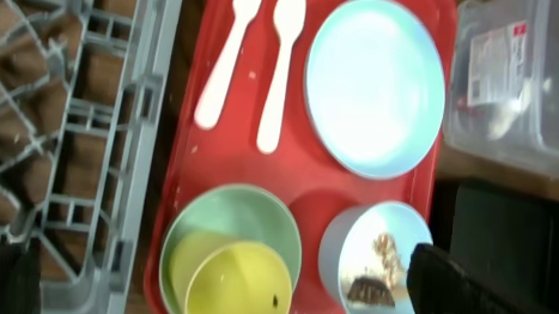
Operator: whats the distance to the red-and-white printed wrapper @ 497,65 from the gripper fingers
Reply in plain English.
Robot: approx 43.3cm
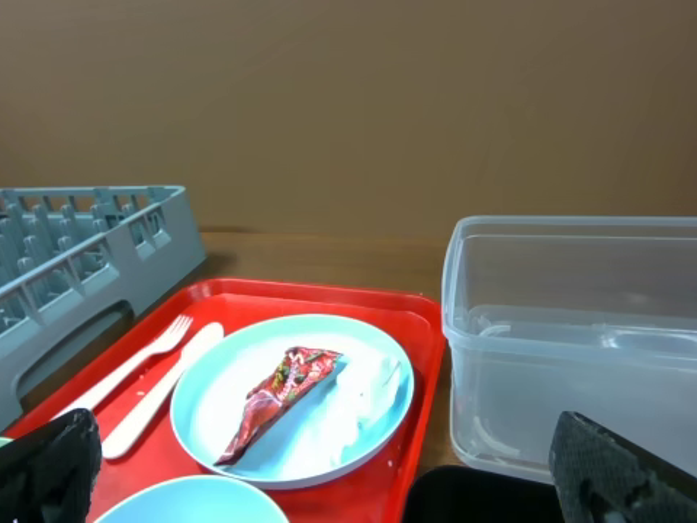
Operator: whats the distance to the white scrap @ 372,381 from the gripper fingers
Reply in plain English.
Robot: approx 28.9cm
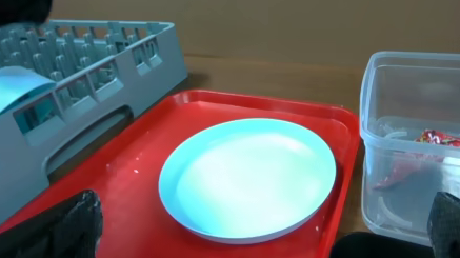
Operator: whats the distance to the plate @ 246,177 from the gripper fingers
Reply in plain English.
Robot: approx 28.6cm
